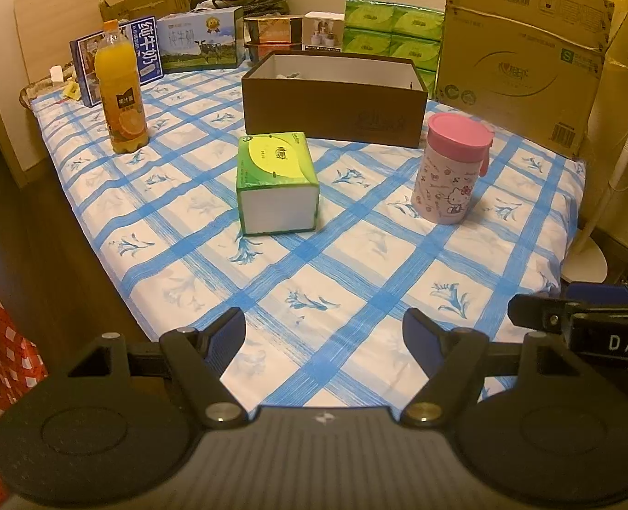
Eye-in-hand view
Seen from the camera, the spot at (x=345, y=452) lies at a depth of 0.052 metres.
The estimated depth of the spot at (x=287, y=89) from the camera is 0.564 metres.
In camera coordinates, the spot at (x=187, y=310) has a depth of 0.361 metres.
The real-world distance between the spot at (x=92, y=234) and the spot at (x=187, y=310) is approximately 0.236 metres.
